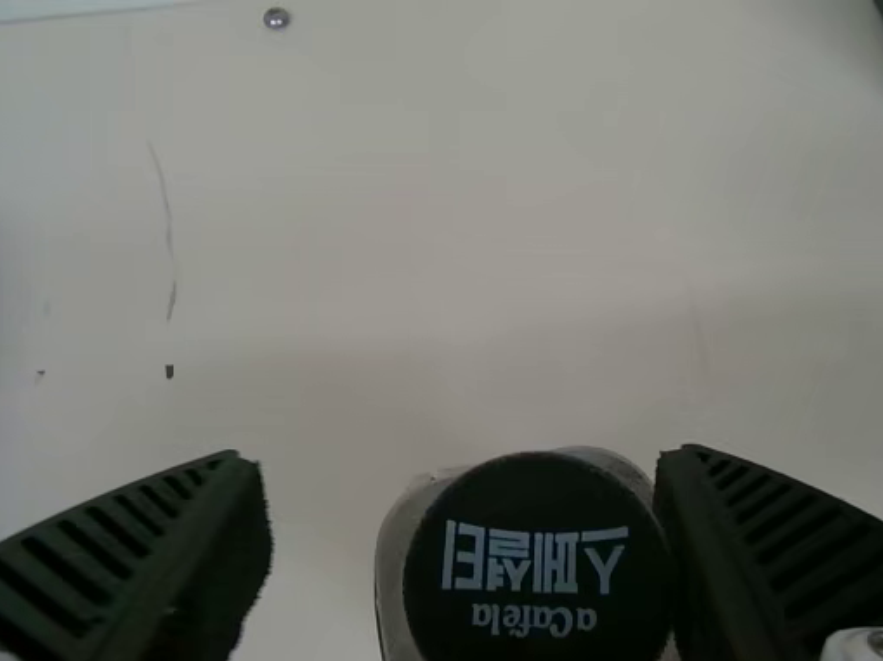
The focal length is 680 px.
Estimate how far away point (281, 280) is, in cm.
30.6
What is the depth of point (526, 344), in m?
0.290
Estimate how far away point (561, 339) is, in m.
0.290
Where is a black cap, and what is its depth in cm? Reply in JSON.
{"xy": [538, 571], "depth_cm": 9.4}
